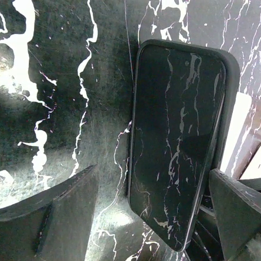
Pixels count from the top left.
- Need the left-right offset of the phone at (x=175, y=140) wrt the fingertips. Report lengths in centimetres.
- From here, 1.3 centimetres right.
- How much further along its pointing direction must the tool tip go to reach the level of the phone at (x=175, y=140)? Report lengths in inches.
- About 0.6 inches, forward only.
